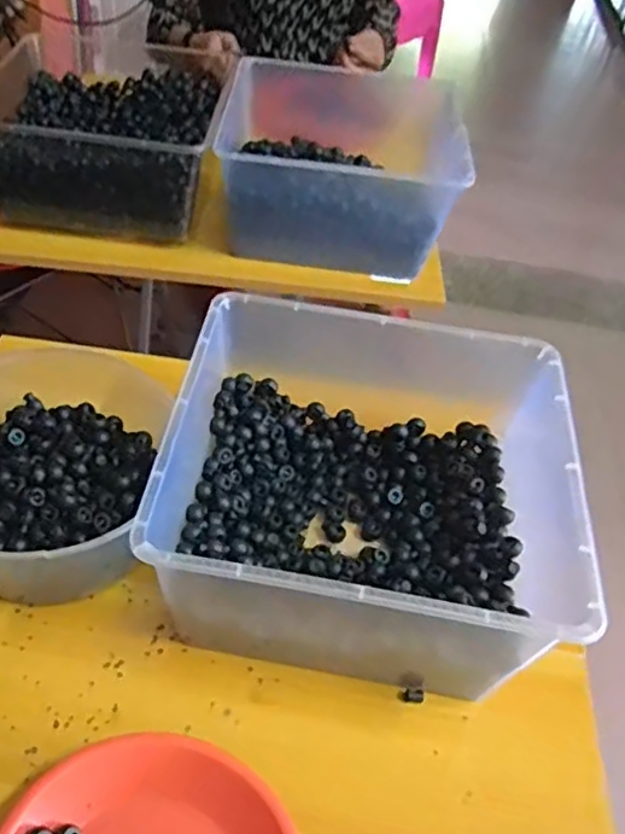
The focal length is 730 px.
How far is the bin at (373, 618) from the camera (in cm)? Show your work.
Edges: (131, 531), (594, 534)
Physical size ≈ 38.4 cm
Size in the image = √((594 - 131)² + (534 - 531)²) = 463 px
Depth = focal length · physical size / size in the image = 730 · 38.4 / 463 = 60.5 cm
